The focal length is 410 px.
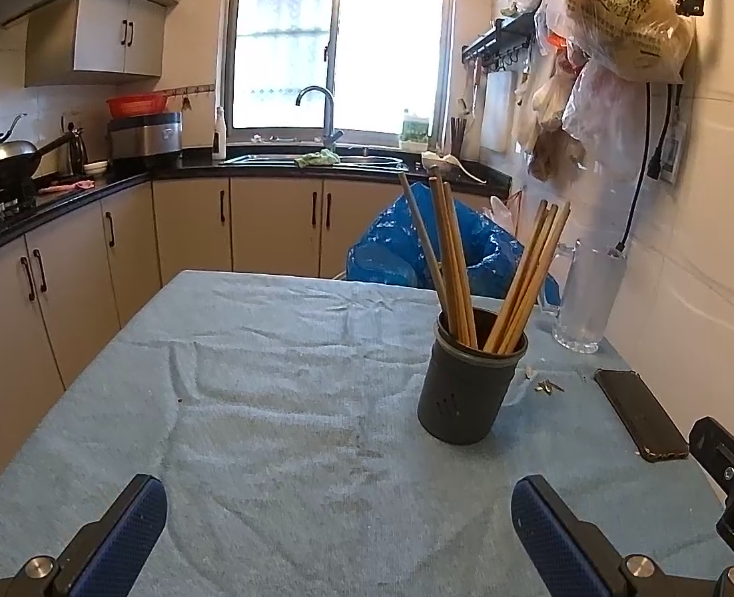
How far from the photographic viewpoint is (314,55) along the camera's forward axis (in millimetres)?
1895

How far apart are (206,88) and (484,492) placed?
218.1cm

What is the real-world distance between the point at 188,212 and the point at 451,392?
1527 millimetres

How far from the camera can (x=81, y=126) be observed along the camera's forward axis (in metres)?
1.529

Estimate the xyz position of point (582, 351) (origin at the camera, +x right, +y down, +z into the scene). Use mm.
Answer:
(318, 67, 541)

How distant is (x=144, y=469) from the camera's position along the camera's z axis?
0.270m

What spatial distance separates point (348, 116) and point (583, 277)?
5.867 feet

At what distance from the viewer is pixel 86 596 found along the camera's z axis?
0.051m

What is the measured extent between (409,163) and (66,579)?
192.0 cm

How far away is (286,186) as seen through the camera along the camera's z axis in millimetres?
1519

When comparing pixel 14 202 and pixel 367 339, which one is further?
pixel 14 202

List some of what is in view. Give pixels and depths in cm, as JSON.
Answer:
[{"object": "blue tablecloth", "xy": [290, 449], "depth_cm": 32.0}]

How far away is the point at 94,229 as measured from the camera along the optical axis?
1150 millimetres

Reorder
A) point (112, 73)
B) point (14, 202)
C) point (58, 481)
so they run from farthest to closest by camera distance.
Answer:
point (112, 73) > point (14, 202) > point (58, 481)

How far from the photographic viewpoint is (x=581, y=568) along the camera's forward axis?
2.54 inches

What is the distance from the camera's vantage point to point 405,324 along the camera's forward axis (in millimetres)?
546

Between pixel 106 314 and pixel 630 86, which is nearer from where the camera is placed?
pixel 630 86

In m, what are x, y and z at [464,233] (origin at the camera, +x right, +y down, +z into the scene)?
(0.226, -0.153, 0.928)
